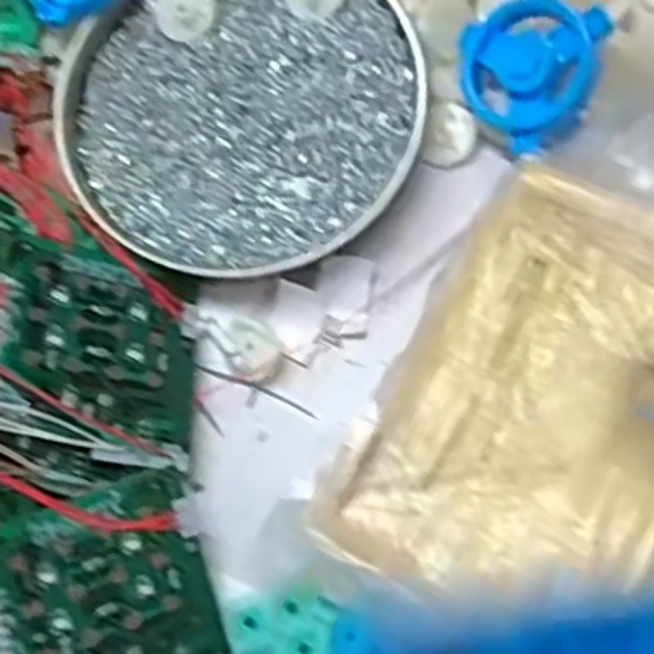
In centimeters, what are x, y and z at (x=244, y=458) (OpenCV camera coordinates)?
(-3.0, 4.8, 36.4)

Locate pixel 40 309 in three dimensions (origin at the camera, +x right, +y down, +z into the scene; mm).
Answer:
(-97, -6, 334)

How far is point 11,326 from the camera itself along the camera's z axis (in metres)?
0.326

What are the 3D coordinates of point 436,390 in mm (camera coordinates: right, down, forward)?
(36, 21, 333)

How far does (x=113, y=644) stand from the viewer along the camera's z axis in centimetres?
31.6

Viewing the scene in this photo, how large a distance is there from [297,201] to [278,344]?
5.7 cm

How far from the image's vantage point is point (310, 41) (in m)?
0.380

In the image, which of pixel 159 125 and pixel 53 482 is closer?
pixel 53 482

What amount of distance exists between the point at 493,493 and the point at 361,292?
0.297 ft

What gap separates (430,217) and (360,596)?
0.145 metres

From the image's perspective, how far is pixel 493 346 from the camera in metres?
0.335

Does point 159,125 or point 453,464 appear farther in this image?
point 159,125

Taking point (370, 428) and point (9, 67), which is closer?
point (370, 428)

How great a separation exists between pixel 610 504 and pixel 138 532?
5.98 inches

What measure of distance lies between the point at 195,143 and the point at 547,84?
134 millimetres

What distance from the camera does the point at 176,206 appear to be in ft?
1.253

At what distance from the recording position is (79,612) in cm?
31.1

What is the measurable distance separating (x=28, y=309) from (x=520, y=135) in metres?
0.184

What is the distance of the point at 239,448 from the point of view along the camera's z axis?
0.365m

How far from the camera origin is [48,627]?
306mm

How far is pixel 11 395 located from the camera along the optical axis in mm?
317
